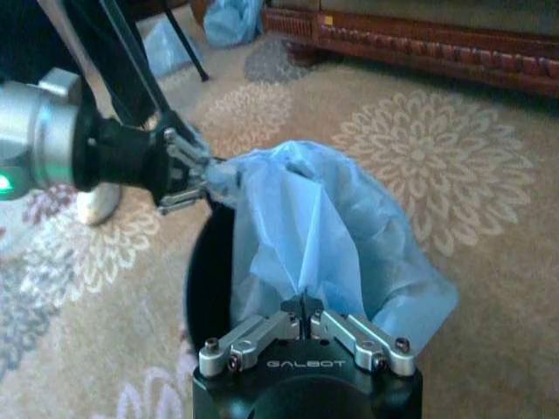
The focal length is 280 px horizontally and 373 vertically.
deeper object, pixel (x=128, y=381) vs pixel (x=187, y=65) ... pixel (x=187, y=65)
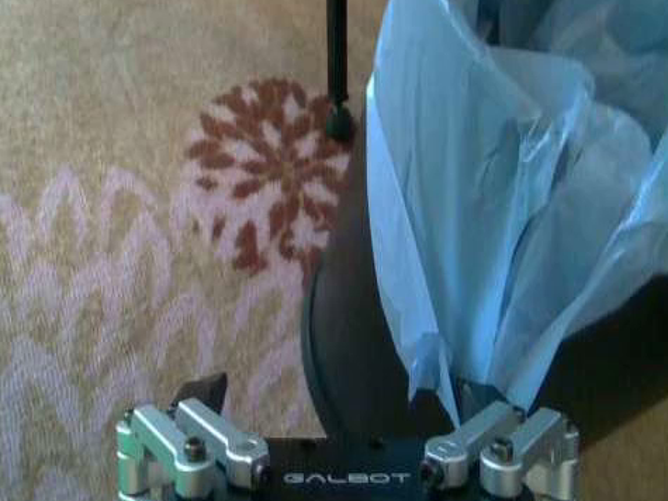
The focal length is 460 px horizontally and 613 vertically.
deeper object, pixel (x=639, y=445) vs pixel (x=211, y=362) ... pixel (x=639, y=445)
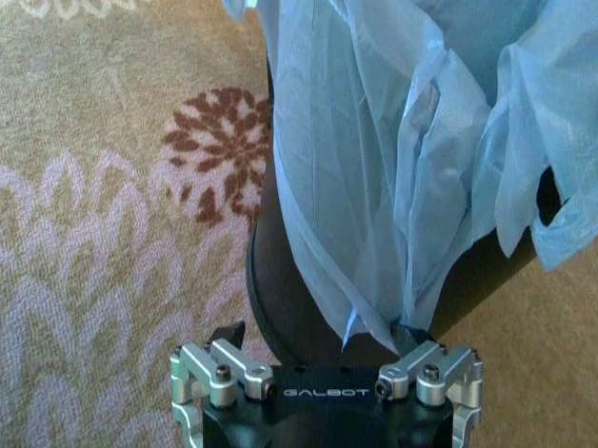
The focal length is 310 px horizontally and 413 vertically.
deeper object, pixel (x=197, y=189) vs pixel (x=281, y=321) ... pixel (x=197, y=189)
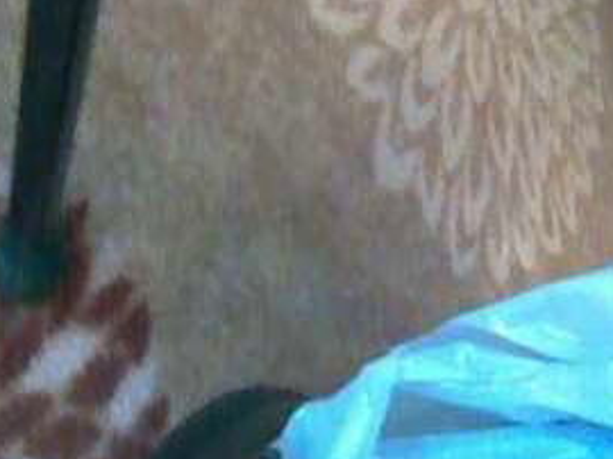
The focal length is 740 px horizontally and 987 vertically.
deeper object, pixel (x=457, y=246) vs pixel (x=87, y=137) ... pixel (x=457, y=246)
